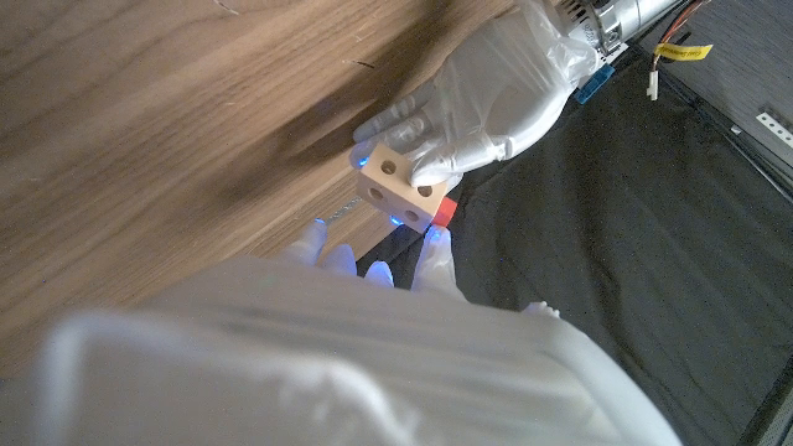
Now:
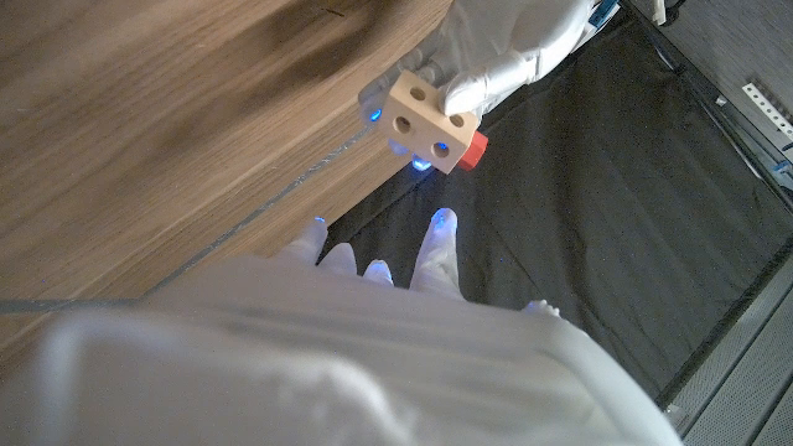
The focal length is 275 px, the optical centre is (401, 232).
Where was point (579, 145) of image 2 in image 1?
[600, 180]
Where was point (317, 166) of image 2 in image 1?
[338, 213]
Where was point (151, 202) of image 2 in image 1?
[168, 262]
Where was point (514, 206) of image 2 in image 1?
[538, 244]
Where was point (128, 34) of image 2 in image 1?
[156, 96]
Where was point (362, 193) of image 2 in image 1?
[379, 235]
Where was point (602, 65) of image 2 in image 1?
[616, 100]
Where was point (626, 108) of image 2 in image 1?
[645, 141]
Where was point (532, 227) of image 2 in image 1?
[558, 266]
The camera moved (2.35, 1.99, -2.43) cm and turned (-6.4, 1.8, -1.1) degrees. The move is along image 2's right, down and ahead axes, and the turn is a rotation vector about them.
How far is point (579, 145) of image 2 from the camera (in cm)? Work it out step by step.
Same point in image 1: (600, 180)
Lens distortion: small
Without the rotation = (600, 180) rotated by (6.4, -1.8, 1.1) degrees = (593, 153)
Shift in x = 593 - 579 = 14 px
Pixels from centre = 593 - 401 = 192 px
Depth = (focal length * move right - pixels from centre * move ahead) / shift = (275 * 2.35 - 192 * (-2.43)) / 14 = (646.25 - (-466.56)) / 14 = 1112.81 / 14 = 79.5 cm
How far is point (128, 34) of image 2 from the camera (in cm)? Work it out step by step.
Same point in image 1: (156, 96)
Lens distortion: small, but non-square pixels can throw off triangulation
Depth by eye: about 16.6 cm
